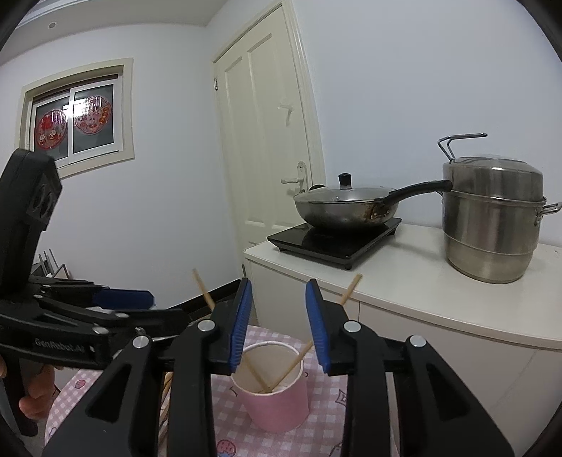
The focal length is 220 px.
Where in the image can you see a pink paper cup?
(279,403)

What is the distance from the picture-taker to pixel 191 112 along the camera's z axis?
144.9cm

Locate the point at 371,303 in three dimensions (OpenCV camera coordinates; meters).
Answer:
(0.164, 0.136, 0.362)

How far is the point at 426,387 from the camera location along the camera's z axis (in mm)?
43

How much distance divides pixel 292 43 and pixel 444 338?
1.26 metres

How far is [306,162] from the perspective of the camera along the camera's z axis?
1018 mm

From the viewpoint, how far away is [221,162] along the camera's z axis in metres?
1.66

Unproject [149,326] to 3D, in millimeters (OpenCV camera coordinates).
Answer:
(-74, 56, 100)

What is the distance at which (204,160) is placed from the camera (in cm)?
158.6

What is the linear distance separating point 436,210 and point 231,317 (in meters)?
0.79

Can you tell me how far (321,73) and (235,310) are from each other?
40.42 inches

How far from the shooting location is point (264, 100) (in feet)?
3.66

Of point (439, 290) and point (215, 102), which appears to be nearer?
point (439, 290)

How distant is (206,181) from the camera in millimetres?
1616

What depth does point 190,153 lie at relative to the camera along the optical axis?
1509 millimetres

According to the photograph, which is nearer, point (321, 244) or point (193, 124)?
point (321, 244)

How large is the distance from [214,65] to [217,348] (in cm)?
197.5

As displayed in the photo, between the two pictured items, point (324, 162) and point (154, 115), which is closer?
point (324, 162)
